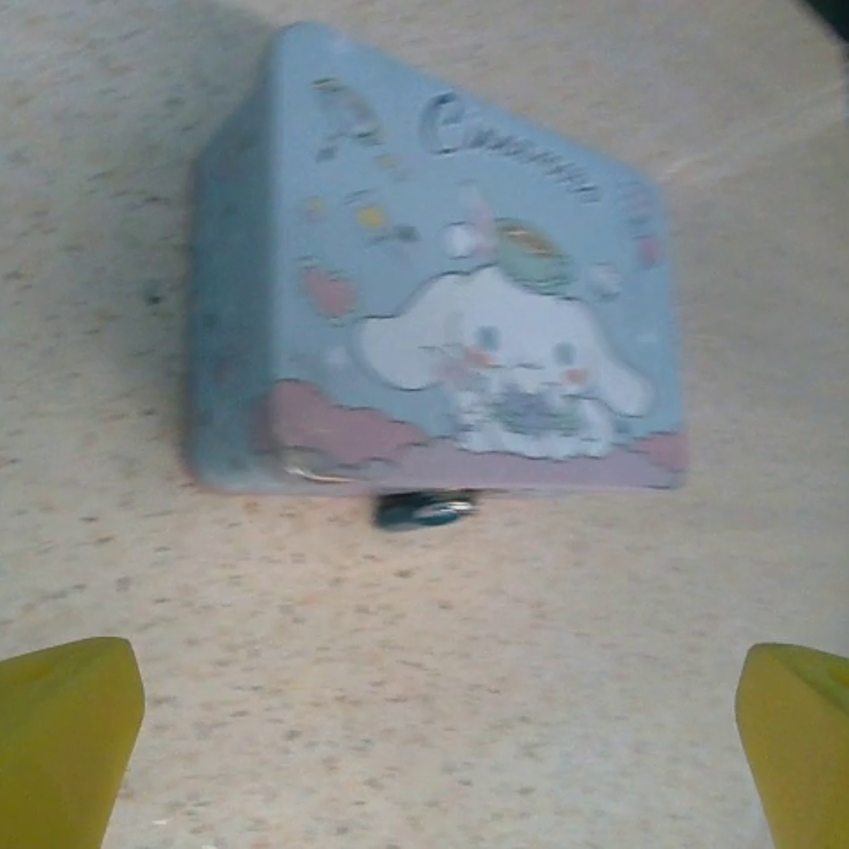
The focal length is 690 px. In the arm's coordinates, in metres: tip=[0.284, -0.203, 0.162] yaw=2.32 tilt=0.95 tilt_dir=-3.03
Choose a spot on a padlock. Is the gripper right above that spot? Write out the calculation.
Padlock: at (425, 510)
Spot straight below the gripper: (123, 627)
Gap right in the image ~ 0.090 m
Gap up in the image ~ 0.039 m
Image right, in the arm's axes = (cos(yaw), sin(yaw)) = (cos(2.32), sin(2.32)) = (-0.681, 0.732)
Image up, in the arm's axes = (-sin(yaw), cos(yaw)) = (-0.732, -0.681)
Move = gap right * image right + gap up * image up = 0.090 * (-0.681, 0.732) + 0.039 * (-0.732, -0.681) = (-0.090, 0.039) m
New position = tip + move = (0.284, -0.203) + (-0.090, 0.039) = (0.194, -0.164) m
Distance to move = sqrt((-0.090)**2 + 0.039**2) = 0.098 m
Lined up (within 0.02 m)? 0.098 >= 0.02, so no
